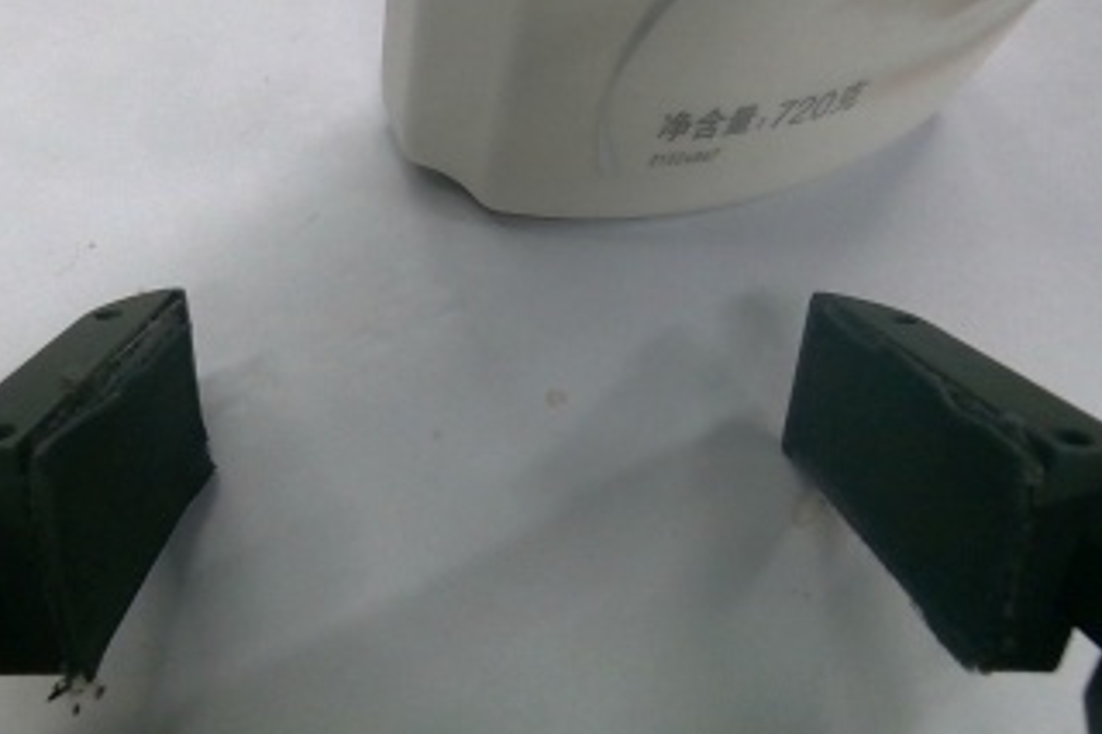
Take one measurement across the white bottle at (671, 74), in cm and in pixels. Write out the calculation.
Physical span: about 9.0 cm
Opposite edges: (387, 74), (965, 74)
Span in the image = 965 - 387 = 578 px
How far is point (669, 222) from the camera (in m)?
0.122
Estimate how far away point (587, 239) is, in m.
0.120
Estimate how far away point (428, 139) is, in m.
0.113
